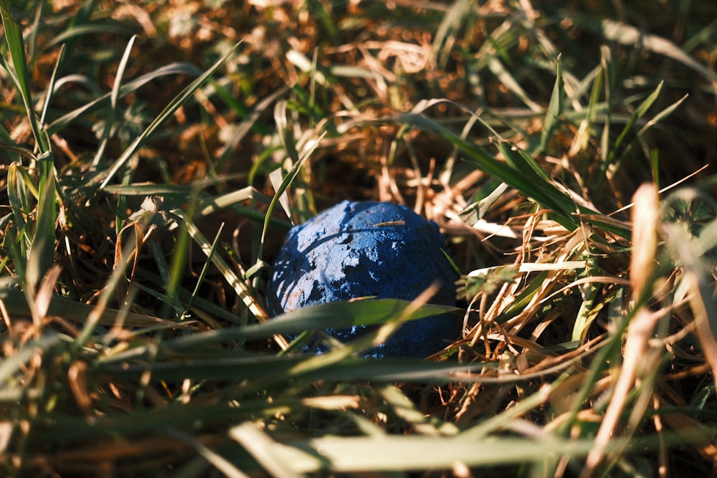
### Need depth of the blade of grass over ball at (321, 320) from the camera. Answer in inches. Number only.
11.1

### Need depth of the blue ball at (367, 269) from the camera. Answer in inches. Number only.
12.8

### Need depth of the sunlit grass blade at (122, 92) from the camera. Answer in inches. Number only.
14.5

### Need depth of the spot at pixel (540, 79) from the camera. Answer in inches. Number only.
17.9

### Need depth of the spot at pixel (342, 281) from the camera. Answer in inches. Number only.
12.7

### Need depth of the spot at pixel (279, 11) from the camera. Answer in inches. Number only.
18.3

